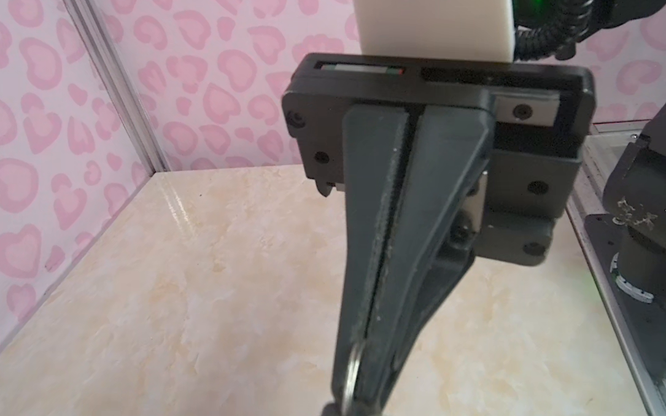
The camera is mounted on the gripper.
**Which sits closer to the camera, point [569, 176] or point [234, 405], in this frame? Reply in plain English.**
Point [569, 176] sits closer.

**Depth estimate for point [266, 381], please. Reply in plain English.**
Roughly 432 mm from the viewpoint.

**Which is closer to the camera if you compare point [375, 59] and point [642, 388]? Reply in plain English.**
Point [375, 59] sits closer.

**Estimate the camera's range to point [262, 280]. Reply in plain English.**
543 mm or so.

**Judge whether point [12, 55] lies more than 240 mm away from the camera.**
yes

